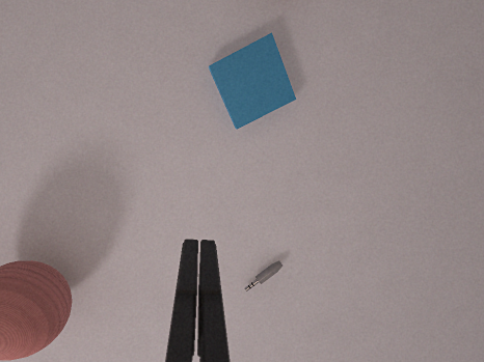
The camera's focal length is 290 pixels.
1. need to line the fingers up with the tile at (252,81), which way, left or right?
Right for the tile at (252,81).
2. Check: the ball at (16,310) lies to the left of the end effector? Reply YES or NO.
YES
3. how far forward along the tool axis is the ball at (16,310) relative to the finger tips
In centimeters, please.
Looks like 3.8 centimeters.
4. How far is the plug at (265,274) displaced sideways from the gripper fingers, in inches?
Probably 2.1 inches right.
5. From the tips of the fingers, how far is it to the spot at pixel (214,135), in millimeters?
The fingertips are 113 millimeters from the spot at pixel (214,135).
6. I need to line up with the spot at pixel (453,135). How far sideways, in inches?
Something like 7.7 inches right.
